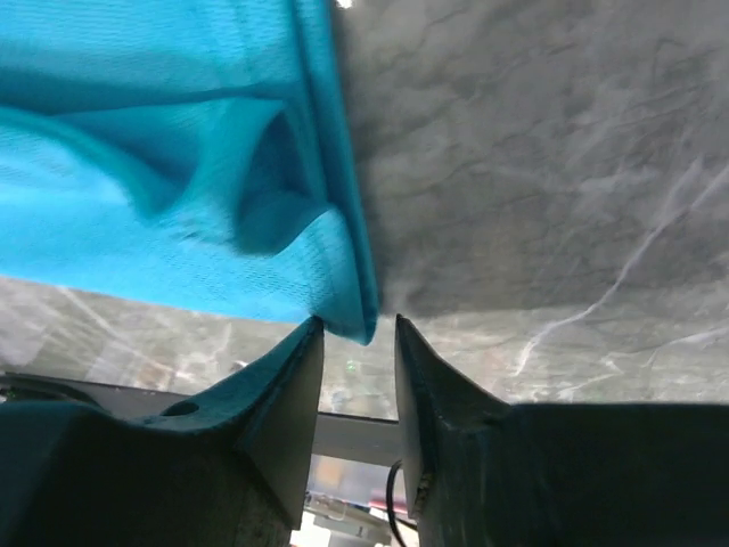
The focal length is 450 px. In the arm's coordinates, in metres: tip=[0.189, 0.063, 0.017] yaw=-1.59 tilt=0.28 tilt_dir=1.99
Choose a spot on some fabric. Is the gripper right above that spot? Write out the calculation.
Fabric: pixel (178, 170)
Where the gripper would land: (358, 325)
Gap right in the picture ≈ -0.040 m
Gap up in the picture ≈ 0.062 m
Picture right, in the arm's axes = (cos(yaw), sin(yaw)) = (cos(-1.59), sin(-1.59)) = (-0.019, -1.000)
Picture up, in the arm's axes = (-sin(yaw), cos(yaw)) = (1.000, -0.019)
Move = gap right × picture right + gap up × picture up = -0.040 × (-0.019, -1.000) + 0.062 × (1.000, -0.019) = (0.063, 0.039) m
New position = tip + move = (0.189, 0.063) + (0.063, 0.039) = (0.252, 0.102) m
Distance to move = √(0.063² + 0.039²) = 0.074 m
Lined up (within 0.02 m)? 0.074 ≥ 0.02, so no
